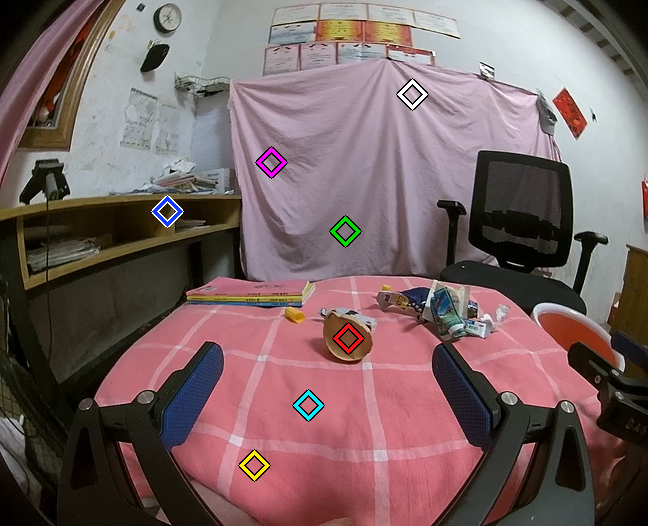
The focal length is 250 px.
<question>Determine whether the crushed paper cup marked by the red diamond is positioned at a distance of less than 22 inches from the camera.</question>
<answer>Yes</answer>
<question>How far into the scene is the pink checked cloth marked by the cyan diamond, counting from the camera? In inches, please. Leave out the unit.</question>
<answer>7.2</answer>
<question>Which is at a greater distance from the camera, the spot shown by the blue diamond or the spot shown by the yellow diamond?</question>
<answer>spot shown by the blue diamond</answer>
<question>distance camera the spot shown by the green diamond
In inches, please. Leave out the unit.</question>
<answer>46.1</answer>
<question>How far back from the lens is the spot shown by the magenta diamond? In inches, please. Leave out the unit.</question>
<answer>43.9</answer>
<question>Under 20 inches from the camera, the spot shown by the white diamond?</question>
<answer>No</answer>
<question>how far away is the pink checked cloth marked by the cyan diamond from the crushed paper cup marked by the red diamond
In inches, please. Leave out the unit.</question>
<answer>3.1</answer>
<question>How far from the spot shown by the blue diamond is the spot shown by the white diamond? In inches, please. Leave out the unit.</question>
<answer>48.2</answer>
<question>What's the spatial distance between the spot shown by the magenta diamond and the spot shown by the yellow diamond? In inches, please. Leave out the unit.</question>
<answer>47.8</answer>
